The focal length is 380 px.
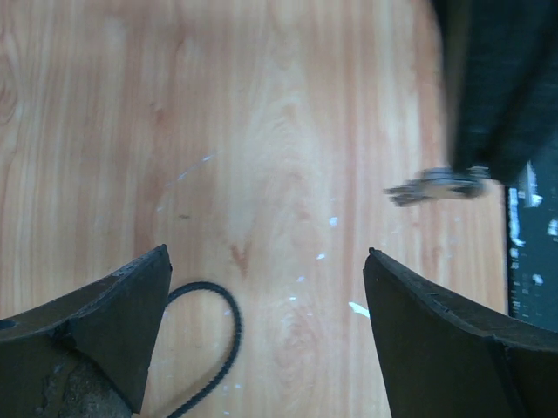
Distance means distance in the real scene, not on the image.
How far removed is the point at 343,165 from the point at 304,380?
0.152m

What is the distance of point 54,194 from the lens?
239 millimetres

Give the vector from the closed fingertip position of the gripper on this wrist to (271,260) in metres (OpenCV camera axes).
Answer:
(-0.001, 0.017, 0.110)

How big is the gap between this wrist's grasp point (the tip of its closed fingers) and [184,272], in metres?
0.117

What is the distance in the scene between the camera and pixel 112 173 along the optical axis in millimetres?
246

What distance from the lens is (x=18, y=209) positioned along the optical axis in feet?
0.768

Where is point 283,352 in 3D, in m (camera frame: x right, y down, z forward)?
(0.003, 0.097, 0.254)

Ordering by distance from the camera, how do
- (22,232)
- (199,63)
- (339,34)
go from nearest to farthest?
(22,232) → (199,63) → (339,34)

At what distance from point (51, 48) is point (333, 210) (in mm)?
221

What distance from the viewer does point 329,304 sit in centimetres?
26.3

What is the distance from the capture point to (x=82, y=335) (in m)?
0.077

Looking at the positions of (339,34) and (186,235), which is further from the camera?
(339,34)

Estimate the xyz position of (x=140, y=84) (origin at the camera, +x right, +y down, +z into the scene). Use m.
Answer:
(-0.094, -0.085, 0.255)

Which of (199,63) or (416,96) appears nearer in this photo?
(199,63)

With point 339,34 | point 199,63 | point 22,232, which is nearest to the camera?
point 22,232

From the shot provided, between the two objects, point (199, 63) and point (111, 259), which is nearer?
point (111, 259)

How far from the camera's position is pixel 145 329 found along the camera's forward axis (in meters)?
0.118

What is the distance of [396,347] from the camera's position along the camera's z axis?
112 millimetres

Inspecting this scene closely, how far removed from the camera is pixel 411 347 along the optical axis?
0.328 feet

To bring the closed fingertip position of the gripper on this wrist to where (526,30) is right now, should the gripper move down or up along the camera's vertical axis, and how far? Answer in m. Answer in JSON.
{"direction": "up", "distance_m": 0.042}

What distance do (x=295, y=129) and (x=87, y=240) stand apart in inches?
6.26

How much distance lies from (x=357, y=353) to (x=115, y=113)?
0.767ft

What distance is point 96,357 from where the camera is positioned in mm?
83

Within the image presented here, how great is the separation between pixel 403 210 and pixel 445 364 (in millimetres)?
208

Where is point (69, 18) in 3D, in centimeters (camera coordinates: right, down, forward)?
(-14.2, -12.9, 25.1)

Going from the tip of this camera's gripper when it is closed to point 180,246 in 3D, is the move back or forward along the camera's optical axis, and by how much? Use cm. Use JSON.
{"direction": "forward", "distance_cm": 10.0}

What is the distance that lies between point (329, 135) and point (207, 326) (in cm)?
15.8
